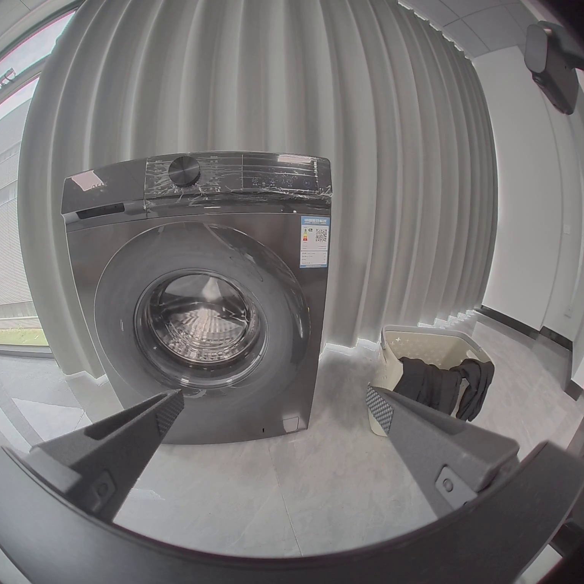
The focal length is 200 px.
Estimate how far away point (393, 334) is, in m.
0.669
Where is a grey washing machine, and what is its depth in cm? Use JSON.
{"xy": [200, 254], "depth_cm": 34.4}
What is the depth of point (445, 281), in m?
1.145
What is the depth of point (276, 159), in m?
0.342
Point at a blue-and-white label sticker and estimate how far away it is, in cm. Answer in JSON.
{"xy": [315, 228], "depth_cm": 39.7}
